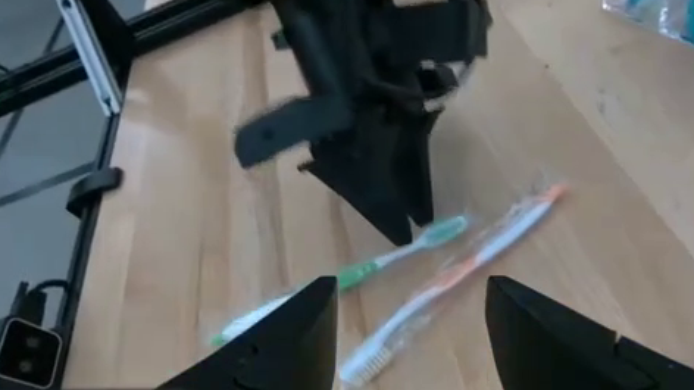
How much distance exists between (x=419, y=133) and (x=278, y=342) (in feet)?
0.792

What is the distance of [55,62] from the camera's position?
65.9 centimetres

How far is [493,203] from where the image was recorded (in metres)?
0.315

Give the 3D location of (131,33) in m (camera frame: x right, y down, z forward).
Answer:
(-0.279, -0.209, 0.631)

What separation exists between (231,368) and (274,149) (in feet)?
0.540

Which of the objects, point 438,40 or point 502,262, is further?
point 502,262

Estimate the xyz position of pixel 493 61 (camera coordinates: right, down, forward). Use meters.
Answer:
(0.124, -0.113, 0.401)

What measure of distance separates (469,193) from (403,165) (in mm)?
56

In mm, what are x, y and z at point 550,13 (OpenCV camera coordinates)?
(179, -159, 415)

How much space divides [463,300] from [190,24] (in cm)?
51.5

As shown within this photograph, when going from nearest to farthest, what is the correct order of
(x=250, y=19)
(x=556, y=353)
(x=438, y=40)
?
1. (x=556, y=353)
2. (x=438, y=40)
3. (x=250, y=19)

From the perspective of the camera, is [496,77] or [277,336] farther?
[496,77]

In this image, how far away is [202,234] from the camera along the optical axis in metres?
0.390

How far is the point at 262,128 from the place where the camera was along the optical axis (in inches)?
8.70

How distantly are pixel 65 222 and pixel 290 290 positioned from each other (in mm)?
289

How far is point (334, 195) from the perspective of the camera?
368mm

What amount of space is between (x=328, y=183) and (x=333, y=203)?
83 millimetres

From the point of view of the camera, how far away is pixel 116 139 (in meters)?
0.528

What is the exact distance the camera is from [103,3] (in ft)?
1.935

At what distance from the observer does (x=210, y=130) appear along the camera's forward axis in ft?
1.566

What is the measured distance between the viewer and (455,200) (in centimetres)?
32.7

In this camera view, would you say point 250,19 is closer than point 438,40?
No

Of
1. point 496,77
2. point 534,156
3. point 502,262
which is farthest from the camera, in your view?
point 496,77
